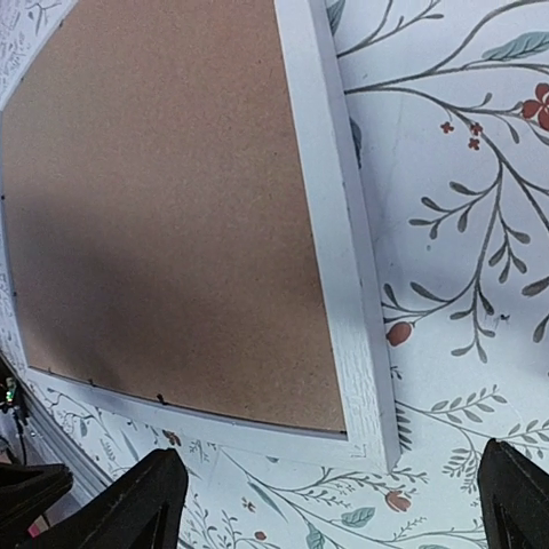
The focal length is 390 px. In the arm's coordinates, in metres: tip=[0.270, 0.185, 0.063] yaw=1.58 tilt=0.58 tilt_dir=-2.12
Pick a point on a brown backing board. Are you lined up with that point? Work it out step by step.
Brown backing board: pixel (166, 279)
Spot straight below the gripper: (397, 393)
Gap right in the picture ≈ -0.120 m
Gap up in the picture ≈ 0.036 m
Picture right, in the arm's axes = (cos(yaw), sin(yaw)) = (cos(1.58), sin(1.58)) = (-0.009, 1.000)
Picture up, in the arm's axes = (-sin(yaw), cos(yaw)) = (-1.000, -0.009)
Move = gap right × picture right + gap up × picture up = -0.120 × (-0.009, 1.000) + 0.036 × (-1.000, -0.009) = (-0.035, -0.120) m
Target = tip + move = (0.270, 0.185) + (-0.035, -0.120) = (0.235, 0.065) m
Distance to move = √((-0.035)² + (-0.120)²) = 0.125 m
Lined up (within 0.02 m)? 0.125 ≥ 0.02, so no
